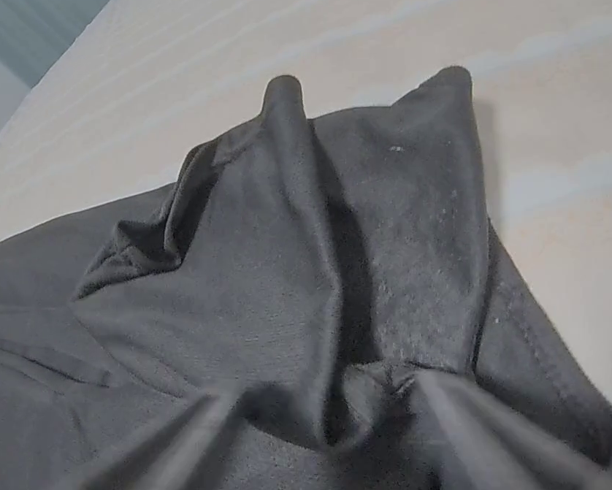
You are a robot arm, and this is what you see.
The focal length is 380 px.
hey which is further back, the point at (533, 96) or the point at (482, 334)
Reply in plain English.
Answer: The point at (533, 96) lies farther out.
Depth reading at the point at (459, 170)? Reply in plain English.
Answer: Maybe 133 millimetres.
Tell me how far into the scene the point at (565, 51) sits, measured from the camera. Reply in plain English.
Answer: That's 136 millimetres.
